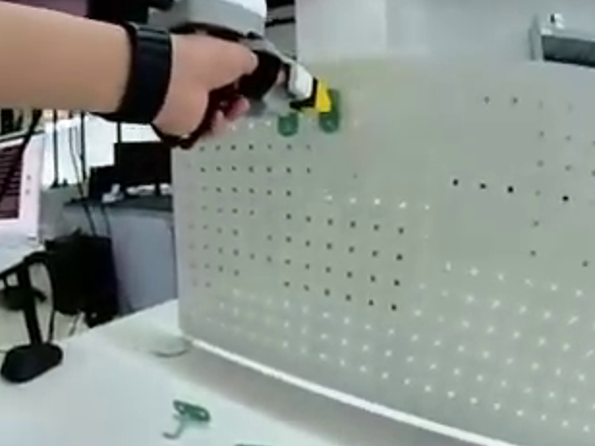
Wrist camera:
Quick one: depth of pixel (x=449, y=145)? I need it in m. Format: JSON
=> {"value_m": 0.35}
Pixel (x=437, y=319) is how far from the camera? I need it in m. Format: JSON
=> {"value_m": 0.37}
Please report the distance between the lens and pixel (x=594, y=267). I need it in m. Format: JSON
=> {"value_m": 0.29}
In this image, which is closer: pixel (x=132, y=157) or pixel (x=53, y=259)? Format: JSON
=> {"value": "pixel (x=53, y=259)"}
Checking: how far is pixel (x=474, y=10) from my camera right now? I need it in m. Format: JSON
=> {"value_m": 2.35}
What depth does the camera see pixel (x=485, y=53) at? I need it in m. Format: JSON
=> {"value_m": 2.37}
